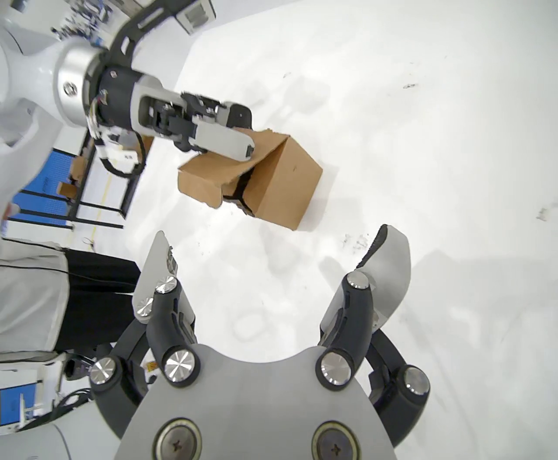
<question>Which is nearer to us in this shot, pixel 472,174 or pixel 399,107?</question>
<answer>pixel 472,174</answer>
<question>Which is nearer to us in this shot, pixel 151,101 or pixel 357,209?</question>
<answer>pixel 151,101</answer>
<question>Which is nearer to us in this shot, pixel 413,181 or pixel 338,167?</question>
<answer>pixel 413,181</answer>
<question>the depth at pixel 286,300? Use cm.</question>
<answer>25.2</answer>
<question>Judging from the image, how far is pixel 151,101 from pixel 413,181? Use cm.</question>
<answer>25.0</answer>
